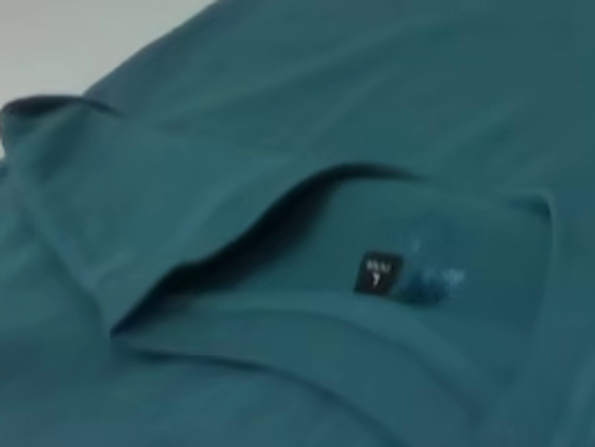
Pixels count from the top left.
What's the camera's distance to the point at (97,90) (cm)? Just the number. 64.9
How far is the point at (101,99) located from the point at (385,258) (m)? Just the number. 0.248
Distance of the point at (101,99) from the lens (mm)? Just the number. 634
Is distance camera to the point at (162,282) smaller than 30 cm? No.
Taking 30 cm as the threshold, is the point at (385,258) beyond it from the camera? Yes.
